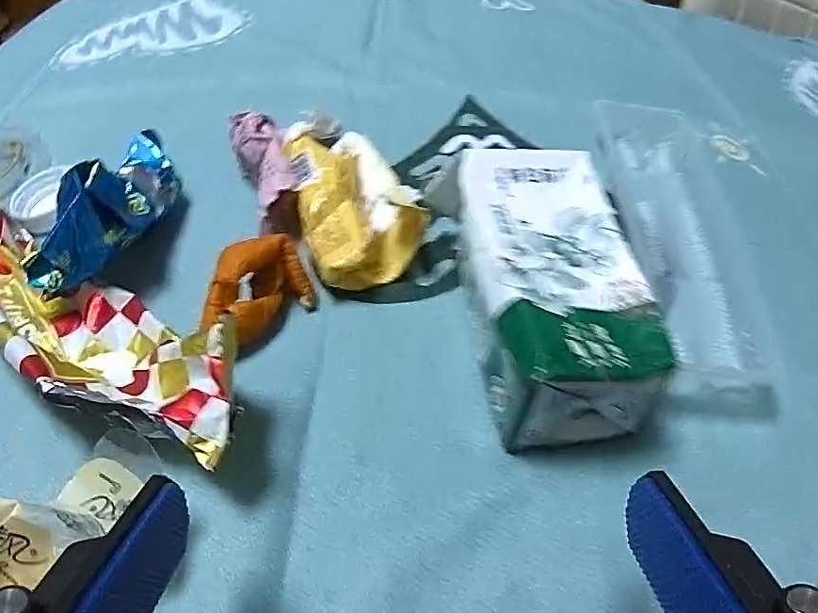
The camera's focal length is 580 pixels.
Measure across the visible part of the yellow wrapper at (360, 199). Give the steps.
Actual span ≈ 4.6 cm
Edge pixels: (299, 213), (411, 189)
Span in the image = √((411 − 299)² + (213 − 189)²) = 115 px
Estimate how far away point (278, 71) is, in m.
0.326
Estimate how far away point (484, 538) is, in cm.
15.3
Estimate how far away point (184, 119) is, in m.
0.290
